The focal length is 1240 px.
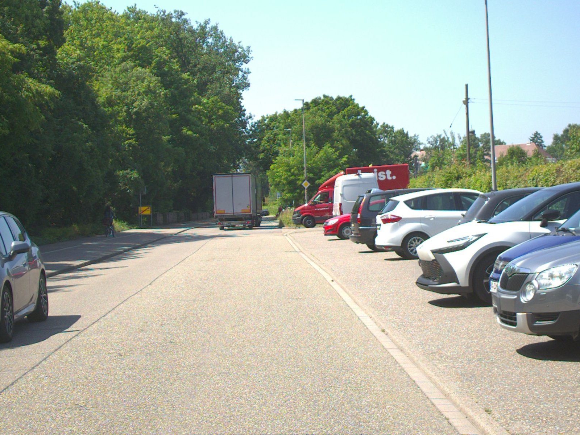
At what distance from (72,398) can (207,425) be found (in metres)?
1.65

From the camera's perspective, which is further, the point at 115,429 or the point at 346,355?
the point at 346,355

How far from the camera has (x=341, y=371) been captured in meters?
11.3

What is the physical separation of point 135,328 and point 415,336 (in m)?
3.45

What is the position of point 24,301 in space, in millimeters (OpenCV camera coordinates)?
(-3168, 990, 14806)

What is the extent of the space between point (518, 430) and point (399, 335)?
5926mm

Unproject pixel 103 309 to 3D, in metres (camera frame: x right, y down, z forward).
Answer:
(-2.74, 1.34, 18.26)

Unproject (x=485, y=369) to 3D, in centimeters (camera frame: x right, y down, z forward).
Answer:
(176, 135, 1119)

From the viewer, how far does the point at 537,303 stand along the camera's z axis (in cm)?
1123

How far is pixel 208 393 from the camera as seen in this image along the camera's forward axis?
10002 millimetres

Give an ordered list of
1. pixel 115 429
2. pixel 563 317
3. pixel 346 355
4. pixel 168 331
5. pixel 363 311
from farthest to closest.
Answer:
pixel 363 311 > pixel 168 331 > pixel 346 355 > pixel 563 317 > pixel 115 429

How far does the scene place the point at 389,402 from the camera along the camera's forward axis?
31.1 ft

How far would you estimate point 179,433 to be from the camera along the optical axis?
27.2 ft

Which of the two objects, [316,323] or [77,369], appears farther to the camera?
[316,323]

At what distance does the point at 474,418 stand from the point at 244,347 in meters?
4.52

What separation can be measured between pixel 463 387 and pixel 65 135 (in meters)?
46.6

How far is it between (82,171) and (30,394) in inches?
2089

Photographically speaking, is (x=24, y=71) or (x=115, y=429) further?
(x=24, y=71)

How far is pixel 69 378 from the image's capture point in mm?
10919

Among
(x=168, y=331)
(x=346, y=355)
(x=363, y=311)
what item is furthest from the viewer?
(x=363, y=311)

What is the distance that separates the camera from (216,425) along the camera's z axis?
8.55 metres

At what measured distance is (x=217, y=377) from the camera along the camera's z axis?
11.0 meters

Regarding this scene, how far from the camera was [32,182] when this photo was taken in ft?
183
